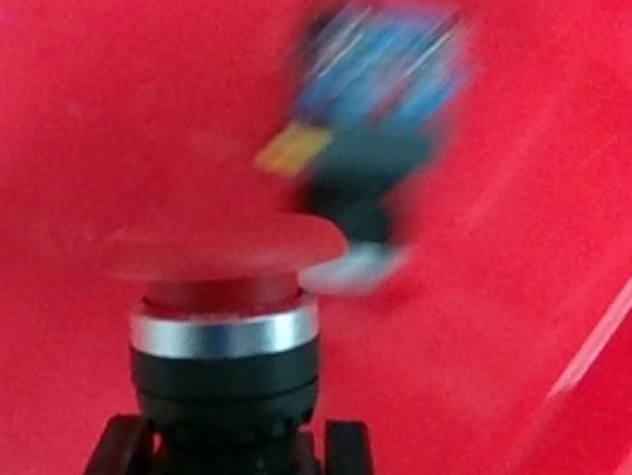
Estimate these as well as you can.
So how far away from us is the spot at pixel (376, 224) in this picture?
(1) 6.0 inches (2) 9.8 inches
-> 2
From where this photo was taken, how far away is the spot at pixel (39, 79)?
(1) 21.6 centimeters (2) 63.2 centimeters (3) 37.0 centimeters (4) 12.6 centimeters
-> 1
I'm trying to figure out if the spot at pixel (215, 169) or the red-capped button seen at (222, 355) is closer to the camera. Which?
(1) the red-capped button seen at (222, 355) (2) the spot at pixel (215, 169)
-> 1
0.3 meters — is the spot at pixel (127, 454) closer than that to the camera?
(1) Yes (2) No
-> 1
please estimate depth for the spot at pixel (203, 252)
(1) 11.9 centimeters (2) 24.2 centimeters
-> 2
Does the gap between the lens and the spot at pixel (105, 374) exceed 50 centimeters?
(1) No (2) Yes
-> 1
